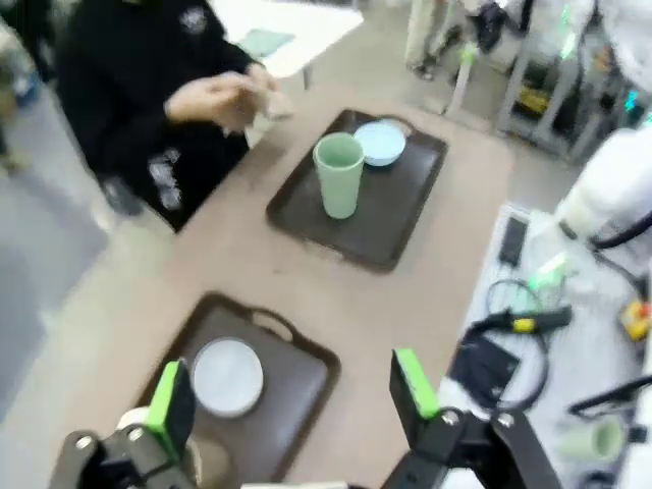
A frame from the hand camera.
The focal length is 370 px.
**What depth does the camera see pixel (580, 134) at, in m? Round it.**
1.8

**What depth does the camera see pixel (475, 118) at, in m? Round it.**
2.2

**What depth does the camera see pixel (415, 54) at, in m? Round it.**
2.3

